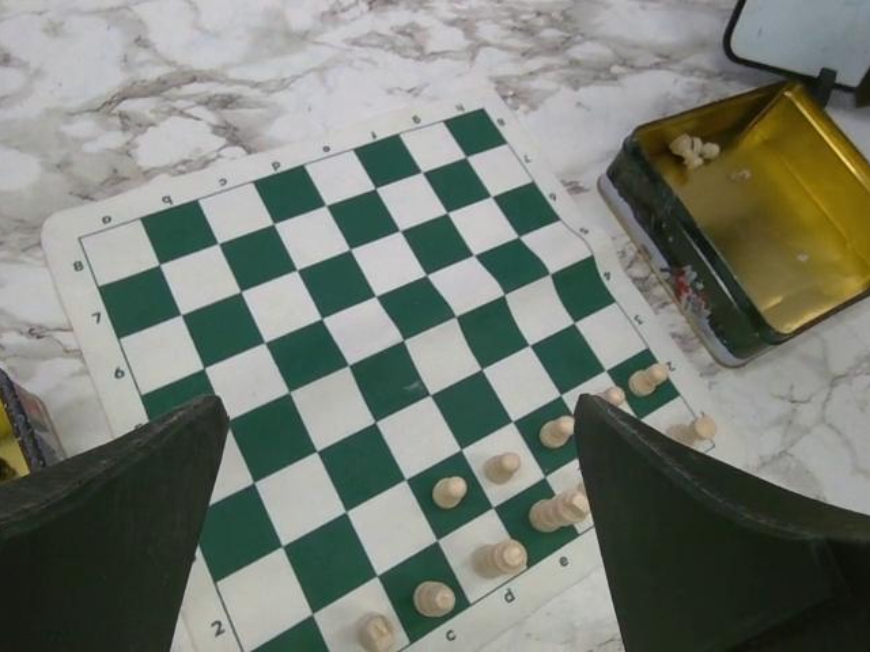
How far laterally do the gripper fingers have to travel to be aligned with the board at pixel x=363, y=279? In centimetres, please. A rough figure will do. Say it as you would aloud.
Answer: Left three centimetres
What advance is still needed to bring the fingertips level with the board at pixel x=363, y=279? In centimetres, please. A rough figure will do. Say it as you would aloud.
Answer: Nineteen centimetres
